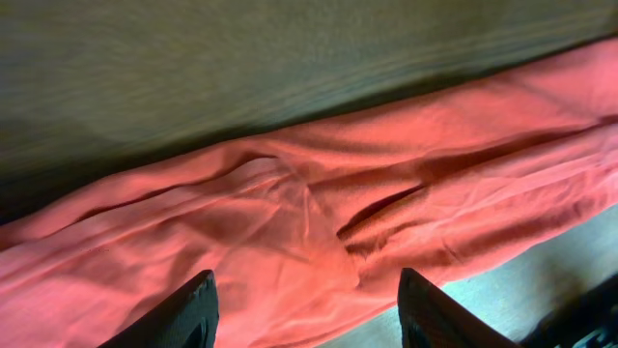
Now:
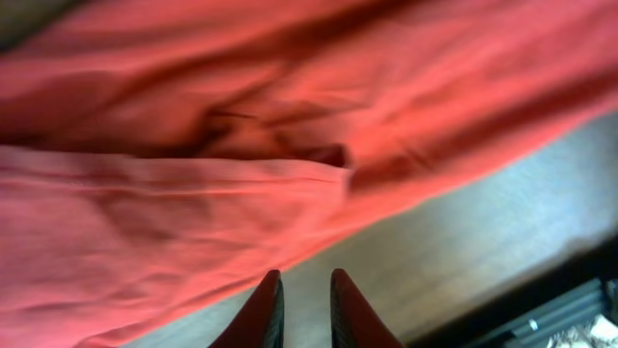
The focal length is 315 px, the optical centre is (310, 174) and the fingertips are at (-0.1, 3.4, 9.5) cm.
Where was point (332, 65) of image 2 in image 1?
[445, 190]
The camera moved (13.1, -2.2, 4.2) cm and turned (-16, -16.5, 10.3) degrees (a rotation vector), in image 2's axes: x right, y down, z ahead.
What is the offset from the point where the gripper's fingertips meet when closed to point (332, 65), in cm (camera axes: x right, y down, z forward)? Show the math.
Same point in image 1: (445, 190)
Lens distortion: small
With the camera's turn undone = (445, 190) rotated by (16, 16.5, -10.3) degrees = (572, 54)
Shift in x = 572 − 332 = 240 px
Pixels from centre = 572 − 310 = 262 px
Depth = (focal length × move right − pixels from centre × move ahead) / shift = (315 × 13.1 − 262 × 4.2) / 240 = (4126.5 − 1100.4) / 240 = 3026.1 / 240 = 12.6 cm
Right of the camera = (x − centre x) × depth / focal length = (332 − 310) × 12.6 / 315 = 0.9 cm
Down from the camera = (y − centre y) × depth / focal length = (65 − 174) × 12.6 / 315 = -4.4 cm
From the fingertips = (right, down, depth) − fingertips = (0.9, -4.4, 12.6) − (-0.1, 3.4, 9.5) = (1.0, -7.8, 3.1) cm
Would closing now pinch that exact spot? no
